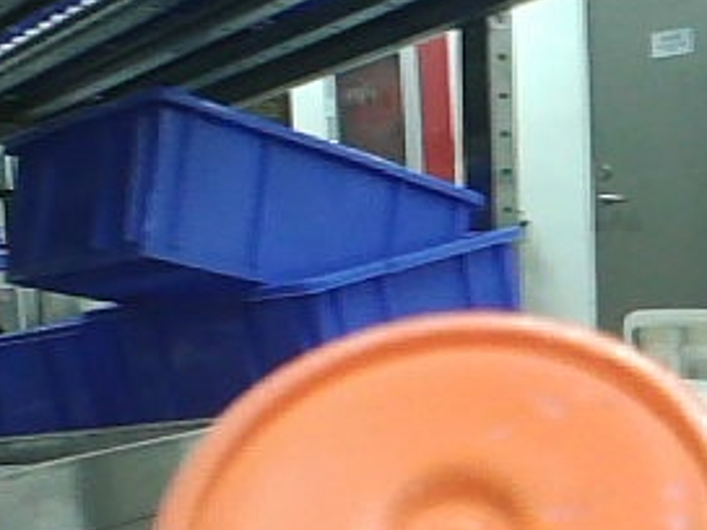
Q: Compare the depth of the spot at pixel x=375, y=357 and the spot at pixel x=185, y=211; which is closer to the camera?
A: The spot at pixel x=375, y=357.
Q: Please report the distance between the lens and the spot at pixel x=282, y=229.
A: Approximately 41.8 inches.
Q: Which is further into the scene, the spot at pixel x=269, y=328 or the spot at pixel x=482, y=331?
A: The spot at pixel x=269, y=328.
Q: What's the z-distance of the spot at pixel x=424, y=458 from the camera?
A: Approximately 3.7 inches.
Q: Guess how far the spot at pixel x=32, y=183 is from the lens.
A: Approximately 43.2 inches.
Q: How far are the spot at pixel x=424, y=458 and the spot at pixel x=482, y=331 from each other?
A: Approximately 0.5 inches.
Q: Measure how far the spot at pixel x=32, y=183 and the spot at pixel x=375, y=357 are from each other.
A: Approximately 40.6 inches.
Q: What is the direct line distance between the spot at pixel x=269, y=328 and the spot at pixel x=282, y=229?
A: Approximately 3.2 inches.
